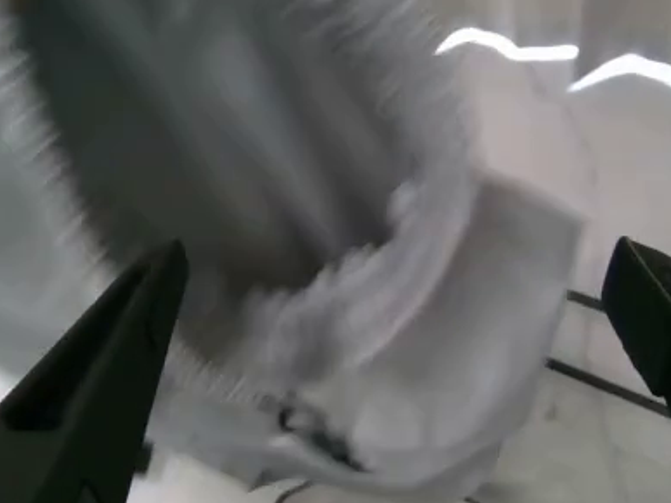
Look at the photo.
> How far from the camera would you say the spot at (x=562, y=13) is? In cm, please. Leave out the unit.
123.9
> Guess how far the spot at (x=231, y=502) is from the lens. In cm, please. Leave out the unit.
100.2
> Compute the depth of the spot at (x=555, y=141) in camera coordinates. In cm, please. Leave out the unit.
122.2
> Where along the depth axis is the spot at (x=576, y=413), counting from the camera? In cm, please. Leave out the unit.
93.2
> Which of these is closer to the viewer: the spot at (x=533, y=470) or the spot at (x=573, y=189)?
spot at (x=533, y=470)
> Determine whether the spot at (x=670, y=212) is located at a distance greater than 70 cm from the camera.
Yes.
